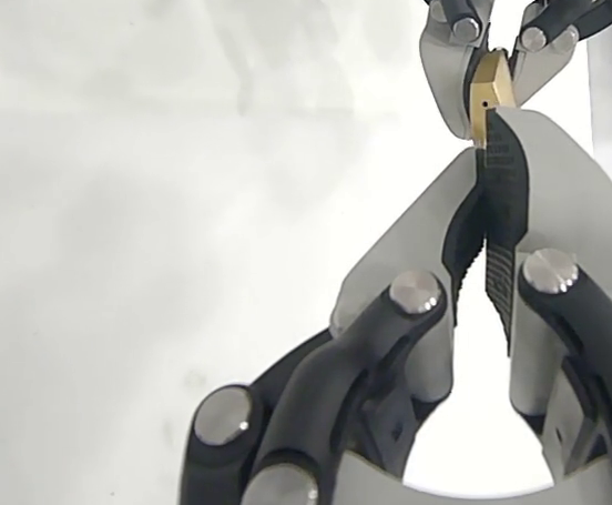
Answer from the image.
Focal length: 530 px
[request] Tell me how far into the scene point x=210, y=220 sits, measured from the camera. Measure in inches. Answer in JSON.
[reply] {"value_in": 8.5}
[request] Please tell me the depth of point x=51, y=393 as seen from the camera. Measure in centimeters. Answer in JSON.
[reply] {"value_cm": 18.7}
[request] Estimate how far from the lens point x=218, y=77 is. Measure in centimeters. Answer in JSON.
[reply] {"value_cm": 21.1}
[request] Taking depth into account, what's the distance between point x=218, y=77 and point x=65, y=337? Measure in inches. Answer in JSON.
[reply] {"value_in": 4.0}
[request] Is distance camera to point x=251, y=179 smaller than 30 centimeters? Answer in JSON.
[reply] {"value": true}
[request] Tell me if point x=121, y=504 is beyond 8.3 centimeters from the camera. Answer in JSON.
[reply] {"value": true}
